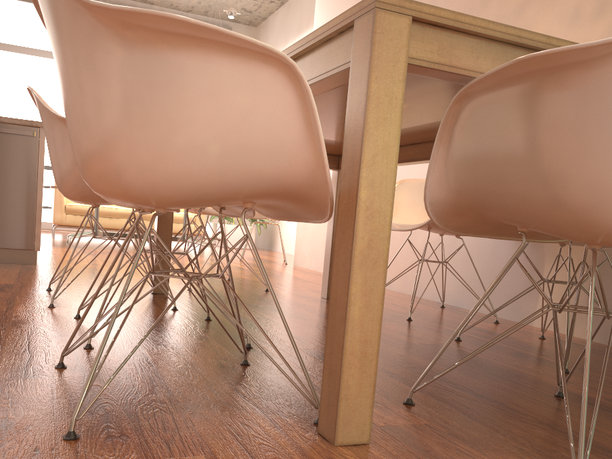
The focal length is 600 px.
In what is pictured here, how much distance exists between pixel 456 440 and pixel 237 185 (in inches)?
26.2

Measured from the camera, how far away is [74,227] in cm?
690

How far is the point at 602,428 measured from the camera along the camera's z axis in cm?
134

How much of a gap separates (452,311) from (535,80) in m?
2.29

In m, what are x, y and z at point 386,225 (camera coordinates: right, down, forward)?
(0.15, -0.01, 1.10)

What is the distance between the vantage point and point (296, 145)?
113 cm

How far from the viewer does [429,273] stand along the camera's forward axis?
3740 mm

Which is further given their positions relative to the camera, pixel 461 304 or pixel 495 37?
pixel 461 304

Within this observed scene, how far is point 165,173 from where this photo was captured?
1.09 m

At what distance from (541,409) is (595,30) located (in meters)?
2.01

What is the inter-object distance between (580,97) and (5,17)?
29.0ft

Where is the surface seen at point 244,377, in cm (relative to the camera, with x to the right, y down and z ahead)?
(-16, 38, 150)

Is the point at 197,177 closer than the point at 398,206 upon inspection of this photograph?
Yes

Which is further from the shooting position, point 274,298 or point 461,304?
point 461,304

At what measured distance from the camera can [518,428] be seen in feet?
4.23

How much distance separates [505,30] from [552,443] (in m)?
0.82

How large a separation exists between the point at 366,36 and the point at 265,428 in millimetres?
751

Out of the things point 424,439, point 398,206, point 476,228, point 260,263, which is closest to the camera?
point 424,439

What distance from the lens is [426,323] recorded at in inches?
107

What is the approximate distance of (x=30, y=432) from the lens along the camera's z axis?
1007mm

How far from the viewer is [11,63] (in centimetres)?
822

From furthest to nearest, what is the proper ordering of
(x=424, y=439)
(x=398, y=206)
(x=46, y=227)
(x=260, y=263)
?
(x=46, y=227) → (x=398, y=206) → (x=260, y=263) → (x=424, y=439)

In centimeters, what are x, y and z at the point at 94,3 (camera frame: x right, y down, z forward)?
(-34, -36, 98)
